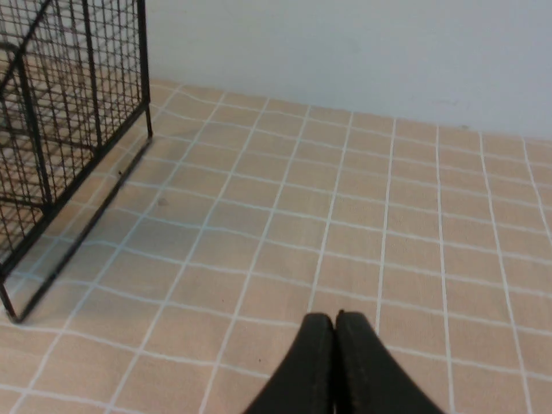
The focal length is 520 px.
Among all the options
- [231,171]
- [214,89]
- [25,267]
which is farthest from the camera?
[214,89]

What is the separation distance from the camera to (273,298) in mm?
368

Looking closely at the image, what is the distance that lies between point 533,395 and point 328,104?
15.41 inches

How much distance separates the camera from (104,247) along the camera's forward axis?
400 mm

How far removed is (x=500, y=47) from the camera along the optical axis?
0.53 meters

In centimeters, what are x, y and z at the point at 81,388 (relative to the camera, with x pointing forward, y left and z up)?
(30.8, 11.0, -10.4)

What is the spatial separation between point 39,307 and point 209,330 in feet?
0.36

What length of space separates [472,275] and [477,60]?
0.26 m

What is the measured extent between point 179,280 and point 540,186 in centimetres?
36.4

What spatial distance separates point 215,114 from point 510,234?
32.1cm

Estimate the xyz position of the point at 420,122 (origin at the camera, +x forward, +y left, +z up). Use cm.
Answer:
(58.6, -16.5, 9.7)

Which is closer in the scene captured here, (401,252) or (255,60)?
(401,252)

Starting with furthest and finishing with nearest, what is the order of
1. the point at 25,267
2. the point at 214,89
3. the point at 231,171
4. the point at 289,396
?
1. the point at 214,89
2. the point at 231,171
3. the point at 25,267
4. the point at 289,396

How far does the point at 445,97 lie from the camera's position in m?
0.58

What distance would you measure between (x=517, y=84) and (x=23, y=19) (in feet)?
1.72

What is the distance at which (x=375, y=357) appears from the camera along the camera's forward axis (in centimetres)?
9.1

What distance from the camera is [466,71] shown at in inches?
21.73

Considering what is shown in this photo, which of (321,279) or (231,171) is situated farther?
(231,171)

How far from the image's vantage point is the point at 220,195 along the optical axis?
45.9cm

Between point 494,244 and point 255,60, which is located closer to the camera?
point 494,244

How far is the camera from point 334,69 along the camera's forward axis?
1.907 ft

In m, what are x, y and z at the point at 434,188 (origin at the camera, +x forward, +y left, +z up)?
(0.489, -0.151, 0.018)

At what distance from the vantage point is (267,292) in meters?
0.37
